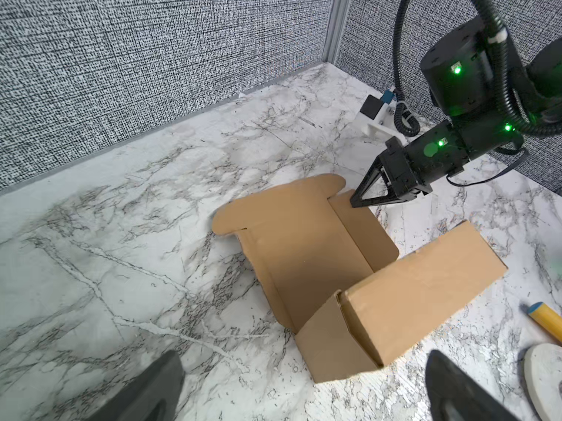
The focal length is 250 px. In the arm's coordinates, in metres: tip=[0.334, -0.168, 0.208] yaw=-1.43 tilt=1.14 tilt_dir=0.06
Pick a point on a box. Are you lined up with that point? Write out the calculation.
Box: pixel (358, 302)
Spot straight below the gripper: (263, 409)
Error right in the picture: about 0.050 m
Error up in the picture: about 0.046 m
Picture right, in the arm's axes = (cos(yaw), sin(yaw)) = (cos(-1.43), sin(-1.43)) = (0.140, -0.990)
Picture up, in the arm's axes = (-sin(yaw), cos(yaw)) = (0.990, 0.140)
Move = error right * picture right + error up * picture up = 0.050 * (0.140, -0.990) + 0.046 * (0.990, 0.140) = (0.053, -0.043) m
Goal = tip + move = (0.334, -0.168) + (0.053, -0.043) = (0.387, -0.211) m
Length of the move = sqrt(0.053^2 + (-0.043)^2) = 0.068 m
Lined up (within 0.02 m)? 0.068 >= 0.02, so no
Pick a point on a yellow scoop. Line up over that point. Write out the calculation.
Yellow scoop: pixel (540, 312)
Spot straight below the gripper: (263, 409)
Error right in the picture: about 0.384 m
Error up in the picture: about 0.107 m
Picture right, in the arm's axes = (cos(yaw), sin(yaw)) = (cos(-1.43), sin(-1.43)) = (0.140, -0.990)
Picture up, in the arm's axes = (-sin(yaw), cos(yaw)) = (0.990, 0.140)
Move = error right * picture right + error up * picture up = 0.384 * (0.140, -0.990) + 0.107 * (0.990, 0.140) = (0.160, -0.365) m
Goal = tip + move = (0.334, -0.168) + (0.160, -0.365) = (0.494, -0.533) m
Length of the move = sqrt(0.160^2 + (-0.365)^2) = 0.399 m
Lined up before the move (within 0.02 m)? 0.399 >= 0.02, so no
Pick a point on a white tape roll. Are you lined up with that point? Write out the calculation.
White tape roll: pixel (555, 367)
Spot straight below the gripper: (263, 409)
Error right in the picture: about 0.375 m
Error up in the picture: about 0.043 m
Picture right, in the arm's axes = (cos(yaw), sin(yaw)) = (cos(-1.43), sin(-1.43)) = (0.140, -0.990)
Picture up, in the arm's axes = (-sin(yaw), cos(yaw)) = (0.990, 0.140)
Move = error right * picture right + error up * picture up = 0.375 * (0.140, -0.990) + 0.043 * (0.990, 0.140) = (0.095, -0.365) m
Goal = tip + move = (0.334, -0.168) + (0.095, -0.365) = (0.429, -0.533) m
Length of the move = sqrt(0.095^2 + (-0.365)^2) = 0.377 m
Lined up (within 0.02 m)? 0.377 >= 0.02, so no
